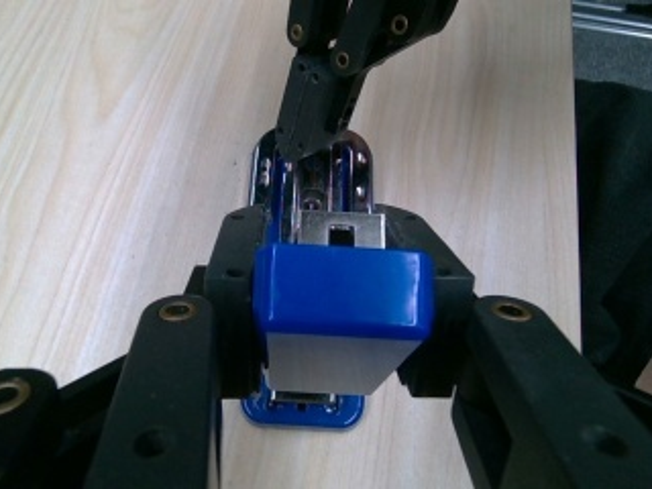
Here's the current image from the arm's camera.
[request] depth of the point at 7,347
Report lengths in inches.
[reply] The depth is 7 inches.
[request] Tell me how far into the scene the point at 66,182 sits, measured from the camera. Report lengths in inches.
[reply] It's about 8 inches away.
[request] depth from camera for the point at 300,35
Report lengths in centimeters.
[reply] It's about 15 centimeters away.
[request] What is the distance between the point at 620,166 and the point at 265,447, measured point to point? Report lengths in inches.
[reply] Somewhere around 9 inches.
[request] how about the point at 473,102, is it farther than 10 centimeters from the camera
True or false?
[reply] true
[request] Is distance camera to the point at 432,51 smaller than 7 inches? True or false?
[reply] false
